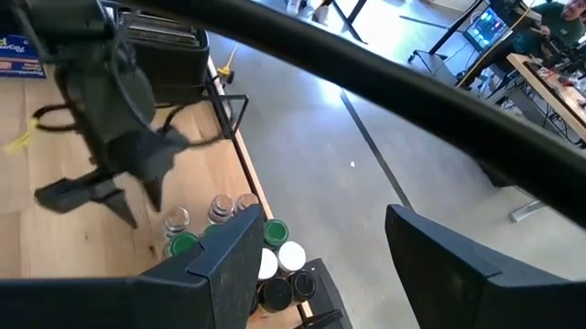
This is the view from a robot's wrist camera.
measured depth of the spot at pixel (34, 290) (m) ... 0.03
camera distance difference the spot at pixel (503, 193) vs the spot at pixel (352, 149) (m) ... 0.53
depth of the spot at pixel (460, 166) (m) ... 2.63
